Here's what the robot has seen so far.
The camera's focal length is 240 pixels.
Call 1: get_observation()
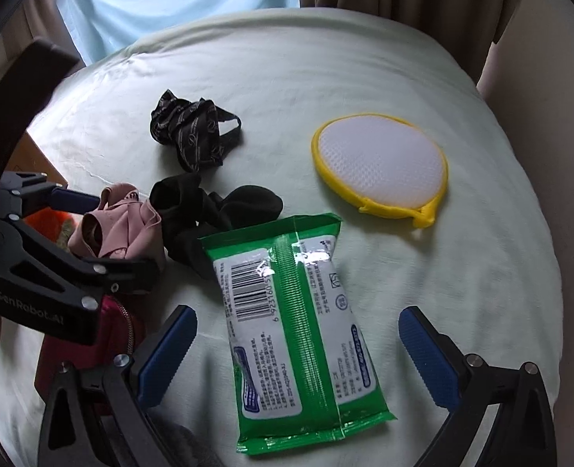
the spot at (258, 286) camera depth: 11 centimetres
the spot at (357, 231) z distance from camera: 14 centimetres
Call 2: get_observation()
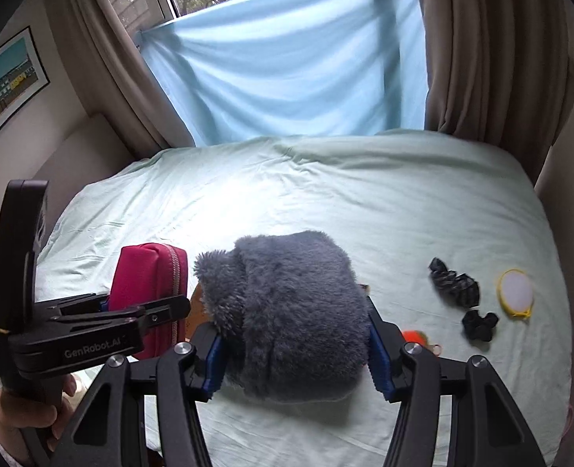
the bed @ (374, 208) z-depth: 54 centimetres
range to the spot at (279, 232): 57 centimetres
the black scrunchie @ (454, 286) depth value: 35 centimetres
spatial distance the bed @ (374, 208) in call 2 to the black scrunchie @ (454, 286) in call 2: 26 centimetres
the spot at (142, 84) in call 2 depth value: 79 centimetres
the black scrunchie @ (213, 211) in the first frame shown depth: 13 centimetres
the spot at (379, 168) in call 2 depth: 61 centimetres
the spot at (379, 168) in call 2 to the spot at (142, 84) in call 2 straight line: 107 centimetres
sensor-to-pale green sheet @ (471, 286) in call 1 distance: 12 centimetres
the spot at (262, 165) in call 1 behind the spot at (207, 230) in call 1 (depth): 4 centimetres
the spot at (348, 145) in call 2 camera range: 65 centimetres
